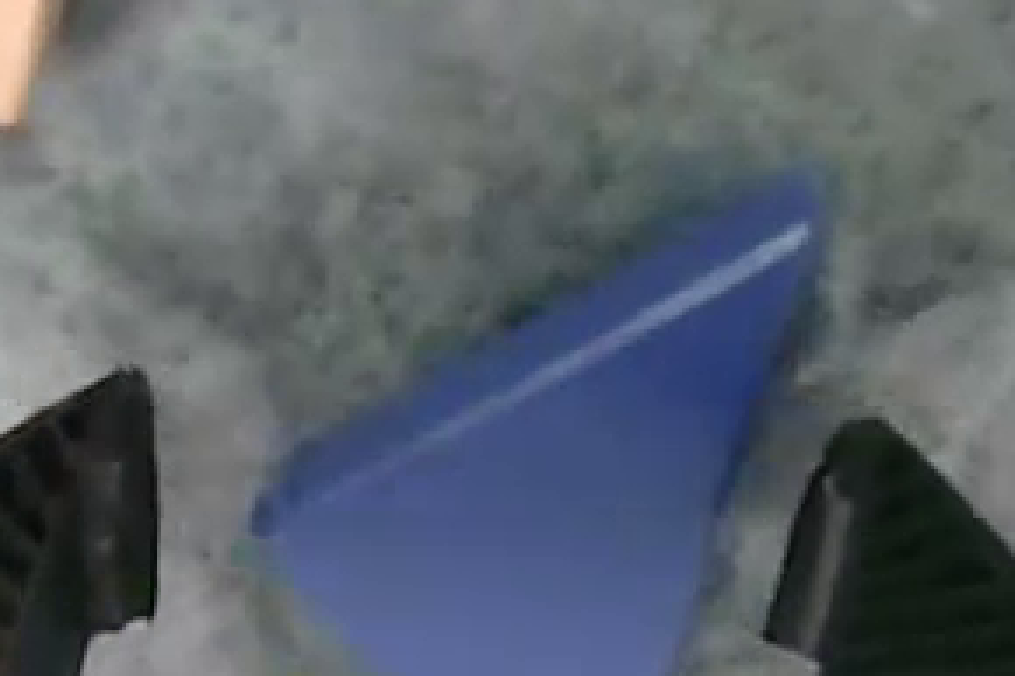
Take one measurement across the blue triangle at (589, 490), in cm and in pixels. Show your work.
Real span ≈ 2.9 cm
Endpoints: (372, 413), (712, 534)
Apparent span = √((712 − 372)² + (534 − 413)²) = 361 px
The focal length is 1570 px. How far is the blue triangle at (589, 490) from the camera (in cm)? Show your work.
Depth = focal length × real span ÷ apparent span = 1570 × 2.9 ÷ 361 = 12.6 cm
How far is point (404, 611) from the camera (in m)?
0.134
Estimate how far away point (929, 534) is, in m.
0.107
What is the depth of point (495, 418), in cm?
12.3
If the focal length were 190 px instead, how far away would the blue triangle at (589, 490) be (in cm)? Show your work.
Depth = focal length × real span ÷ apparent span = 190 × 2.9 ÷ 361 = 1.5 cm
